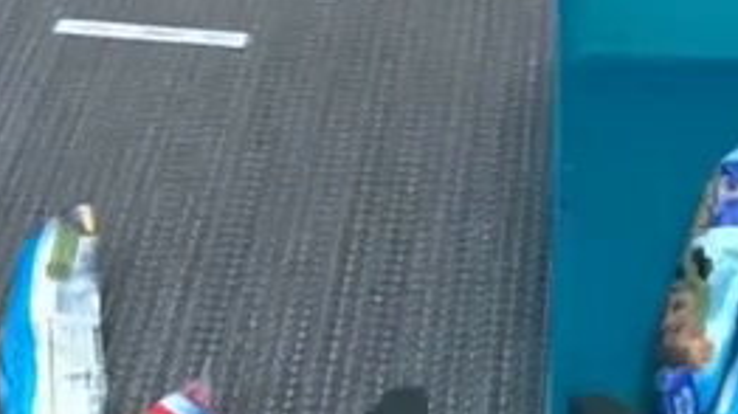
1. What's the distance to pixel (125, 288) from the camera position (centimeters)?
40.1
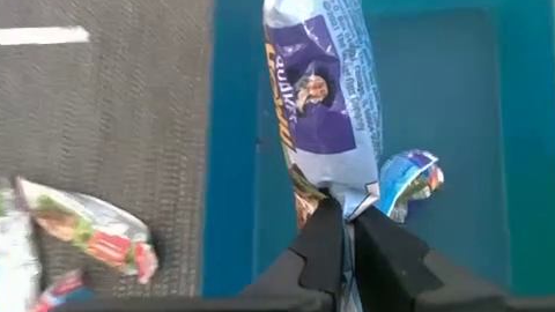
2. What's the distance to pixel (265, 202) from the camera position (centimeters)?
27.1
